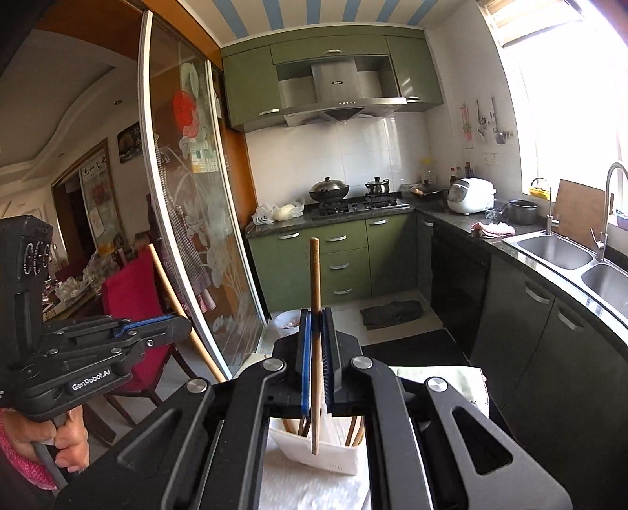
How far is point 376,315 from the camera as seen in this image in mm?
1813

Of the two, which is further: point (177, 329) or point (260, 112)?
point (260, 112)

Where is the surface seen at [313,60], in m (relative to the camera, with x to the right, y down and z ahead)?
(0.009, -1.533, 1.405)

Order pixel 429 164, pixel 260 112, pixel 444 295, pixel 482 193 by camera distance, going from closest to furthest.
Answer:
pixel 482 193 → pixel 444 295 → pixel 260 112 → pixel 429 164

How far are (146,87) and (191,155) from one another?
1.586ft

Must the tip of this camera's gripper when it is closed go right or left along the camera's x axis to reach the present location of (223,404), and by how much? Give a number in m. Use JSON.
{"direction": "left", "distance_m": 0.031}

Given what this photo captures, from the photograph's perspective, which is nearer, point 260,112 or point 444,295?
point 444,295

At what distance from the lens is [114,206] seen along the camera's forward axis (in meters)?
2.172

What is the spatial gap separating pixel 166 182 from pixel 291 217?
115.3 cm

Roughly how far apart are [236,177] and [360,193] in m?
1.086

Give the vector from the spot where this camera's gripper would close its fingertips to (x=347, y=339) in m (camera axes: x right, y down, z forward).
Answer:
(0.014, -0.003, -0.031)

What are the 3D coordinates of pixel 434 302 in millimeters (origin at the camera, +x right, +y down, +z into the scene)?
(877, 310, 1559)

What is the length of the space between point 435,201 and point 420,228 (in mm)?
305

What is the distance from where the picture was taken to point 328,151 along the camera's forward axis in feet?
6.604

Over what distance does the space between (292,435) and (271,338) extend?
1613 mm

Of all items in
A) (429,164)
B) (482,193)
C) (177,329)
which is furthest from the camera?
(429,164)

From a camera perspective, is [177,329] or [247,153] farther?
[247,153]

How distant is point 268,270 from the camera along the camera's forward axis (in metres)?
1.841

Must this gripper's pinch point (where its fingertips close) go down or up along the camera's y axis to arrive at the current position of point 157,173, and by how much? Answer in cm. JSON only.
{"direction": "up", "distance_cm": 35.9}

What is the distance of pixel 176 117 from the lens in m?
0.880

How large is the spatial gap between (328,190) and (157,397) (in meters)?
1.746

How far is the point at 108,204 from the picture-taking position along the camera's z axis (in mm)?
2156

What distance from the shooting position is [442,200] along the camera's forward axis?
65.44 inches

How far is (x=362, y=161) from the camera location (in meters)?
2.040

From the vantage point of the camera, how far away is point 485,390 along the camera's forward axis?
1.177 ft

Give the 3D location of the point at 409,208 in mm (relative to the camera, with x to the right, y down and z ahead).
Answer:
(711, -367, 1637)

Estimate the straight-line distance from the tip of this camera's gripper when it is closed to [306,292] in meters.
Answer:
1.801
